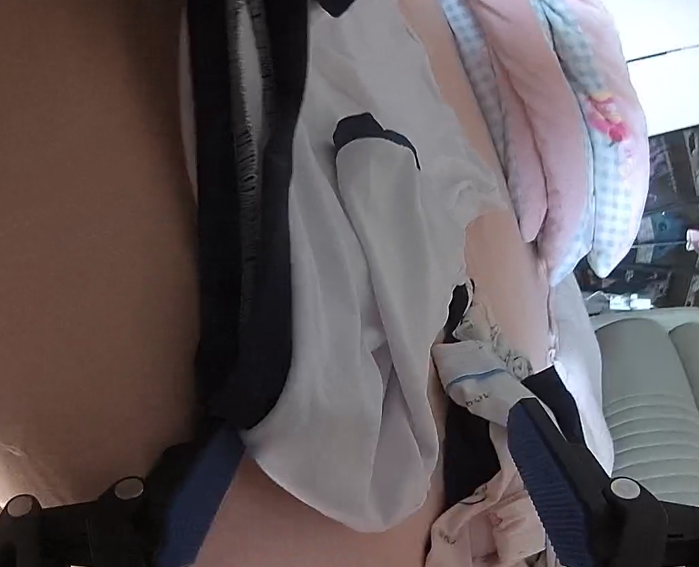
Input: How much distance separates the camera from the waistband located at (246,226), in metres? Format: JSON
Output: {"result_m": 0.111}
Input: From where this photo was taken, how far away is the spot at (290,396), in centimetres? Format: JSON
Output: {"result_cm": 10.7}
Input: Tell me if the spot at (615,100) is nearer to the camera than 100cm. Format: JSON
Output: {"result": true}
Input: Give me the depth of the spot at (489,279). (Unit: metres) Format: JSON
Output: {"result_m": 0.449}
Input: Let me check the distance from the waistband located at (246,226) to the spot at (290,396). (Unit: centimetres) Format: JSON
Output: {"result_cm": 4.7}
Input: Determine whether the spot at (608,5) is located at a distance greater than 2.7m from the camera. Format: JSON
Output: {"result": false}
